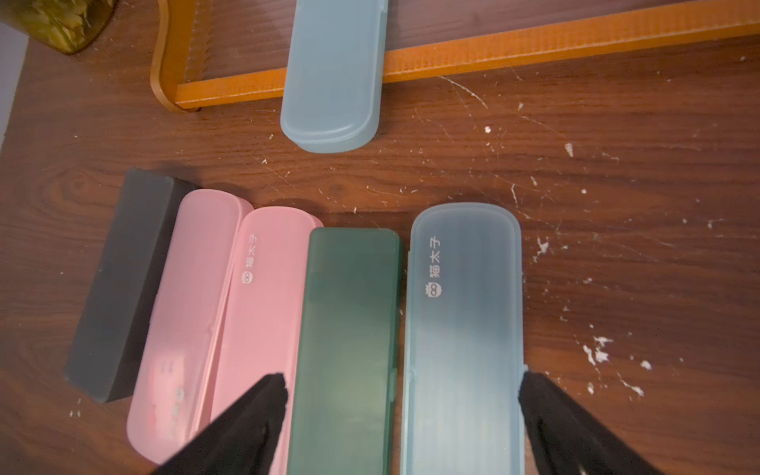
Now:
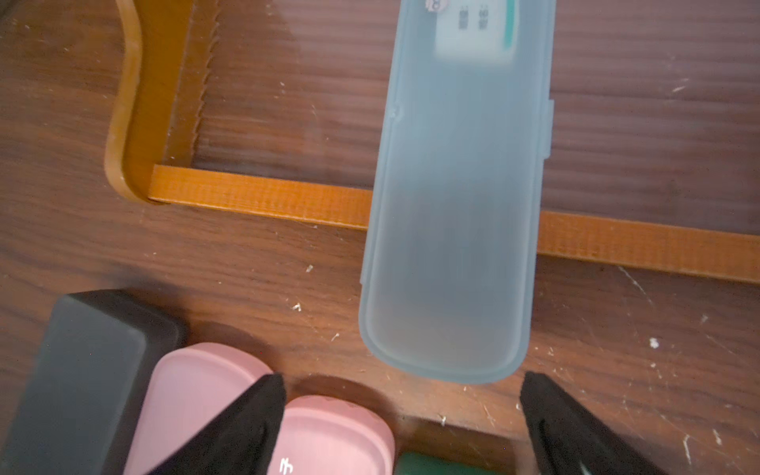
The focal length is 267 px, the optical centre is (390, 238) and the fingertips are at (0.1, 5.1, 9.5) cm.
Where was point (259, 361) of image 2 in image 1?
[242, 196]
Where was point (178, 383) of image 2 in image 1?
[195, 206]
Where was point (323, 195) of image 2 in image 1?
[269, 75]
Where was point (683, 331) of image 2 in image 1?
[506, 117]
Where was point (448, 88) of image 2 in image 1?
out of view
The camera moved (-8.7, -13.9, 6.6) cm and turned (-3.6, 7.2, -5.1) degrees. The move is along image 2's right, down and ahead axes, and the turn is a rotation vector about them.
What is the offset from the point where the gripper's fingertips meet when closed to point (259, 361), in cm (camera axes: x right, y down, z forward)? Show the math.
In image 1: (242, 196)
Lens distortion: small
Corrected for the turn = (242, 196) rotated by (3.6, -7.2, 5.1) degrees = (198, 158)
Parallax in y = 158 − 361 = -203 px
Pixels from centre = 158 − 238 = -80 px
Depth = (focal length × move down − pixels from centre × move ahead) ÷ parallax = (267 × (-13.9) − (-80) × 6.6) ÷ (-203) = (-3711.3 − (-528)) ÷ (-203) = -3183.3 ÷ (-203) = 15.7 cm
Right of the camera ≈ -7.8 cm
Down from the camera ≈ 6.8 cm
From the fingertips = (right, down, depth) − fingertips = (-7.8, 6.8, 15.7) − (0.1, 5.1, 9.5) = (-7.9, 1.7, 6.2) cm
Would closing now pinch that exact spot? no
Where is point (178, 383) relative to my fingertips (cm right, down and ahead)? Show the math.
In image 1: (195, 206)
Lens distortion: small
Corrected for the turn = (195, 206) rotated by (3.6, -7.2, 5.1) degrees = (140, 163)
Parallax in y = 163 − 383 = -220 px
Pixels from centre = 163 − 238 = -75 px
Depth = (focal length × move down − pixels from centre × move ahead) ÷ parallax = (267 × (-13.9) − (-75) × 6.6) ÷ (-220) = (-3711.3 − (-495)) ÷ (-220) = -3216.3 ÷ (-220) = 14.6 cm
Right of the camera ≈ -11.7 cm
Down from the camera ≈ 7.4 cm
From the fingertips = (right, down, depth) − fingertips = (-11.7, 7.4, 14.6) − (0.1, 5.1, 9.5) = (-11.8, 2.3, 5.1) cm
Would closing now pinch that exact spot? no
